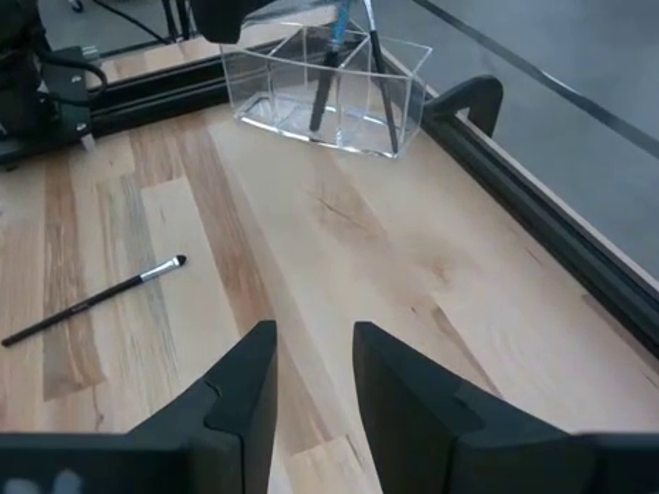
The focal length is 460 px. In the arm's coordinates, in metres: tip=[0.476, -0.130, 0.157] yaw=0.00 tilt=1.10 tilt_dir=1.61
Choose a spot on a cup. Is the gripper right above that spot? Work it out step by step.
Cup: at (330, 83)
Spot straight below the gripper: below the picture
Error right in the picture: about 0.033 m
Error up in the picture: about 0.314 m
Picture right, in the arm's axes = (cos(yaw), sin(yaw)) = (cos(0.00), sin(0.00)) = (1.000, 0.000)
Picture up, in the arm's axes = (-sin(yaw), cos(yaw)) = (0.000, 1.000)
Move = error right * picture right + error up * picture up = 0.033 * (1.000, 0.000) + 0.314 * (0.000, 1.000) = (0.033, 0.314) m
Target = tip + move = (0.476, -0.130) + (0.033, 0.314) = (0.509, 0.184) m
Distance to move = sqrt(0.033^2 + 0.314^2) = 0.316 m
Lined up (within 0.02 m)? 0.316 >= 0.02, so no
